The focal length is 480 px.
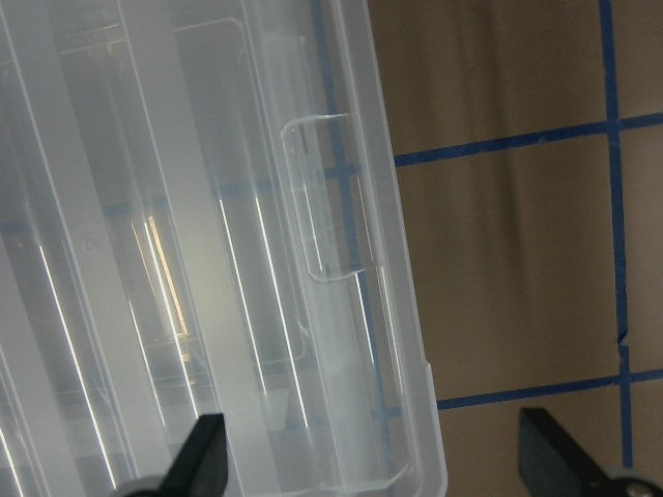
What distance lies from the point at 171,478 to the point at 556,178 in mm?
407

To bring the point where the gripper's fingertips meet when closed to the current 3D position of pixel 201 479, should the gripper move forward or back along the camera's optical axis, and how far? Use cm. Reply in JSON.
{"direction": "back", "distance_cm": 4.1}

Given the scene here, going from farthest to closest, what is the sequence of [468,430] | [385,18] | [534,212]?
[468,430] → [534,212] → [385,18]

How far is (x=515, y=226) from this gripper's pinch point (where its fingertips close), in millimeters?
323

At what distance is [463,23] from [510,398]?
0.35m

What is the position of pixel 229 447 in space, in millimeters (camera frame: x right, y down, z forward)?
(-86, 165, 398)

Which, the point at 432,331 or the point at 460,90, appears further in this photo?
the point at 432,331

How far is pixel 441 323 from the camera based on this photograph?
45.5 cm

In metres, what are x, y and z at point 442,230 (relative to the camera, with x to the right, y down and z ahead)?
(0.099, -0.016, 0.436)

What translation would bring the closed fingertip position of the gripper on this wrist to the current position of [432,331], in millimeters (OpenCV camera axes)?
(82, 21, 297)

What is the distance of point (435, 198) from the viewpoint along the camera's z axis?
1.413ft

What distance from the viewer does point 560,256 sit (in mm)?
438

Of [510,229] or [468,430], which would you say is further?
[468,430]

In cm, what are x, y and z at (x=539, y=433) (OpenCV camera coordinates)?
(5.5, 5.0, 13.0)

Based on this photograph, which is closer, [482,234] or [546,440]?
[546,440]

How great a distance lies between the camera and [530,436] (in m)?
0.14

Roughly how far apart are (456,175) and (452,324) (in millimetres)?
140

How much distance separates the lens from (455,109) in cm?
41.4

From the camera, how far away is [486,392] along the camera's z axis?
469mm

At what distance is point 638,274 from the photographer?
0.44 meters

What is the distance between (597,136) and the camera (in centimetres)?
41.6

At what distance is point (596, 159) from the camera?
0.42 meters

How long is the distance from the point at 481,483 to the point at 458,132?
350 millimetres

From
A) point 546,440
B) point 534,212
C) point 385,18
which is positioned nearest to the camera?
point 546,440

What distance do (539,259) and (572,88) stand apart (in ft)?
0.49

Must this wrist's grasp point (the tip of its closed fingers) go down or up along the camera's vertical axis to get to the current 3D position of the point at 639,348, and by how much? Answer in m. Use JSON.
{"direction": "down", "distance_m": 0.037}

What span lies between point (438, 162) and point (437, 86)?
2.51 inches
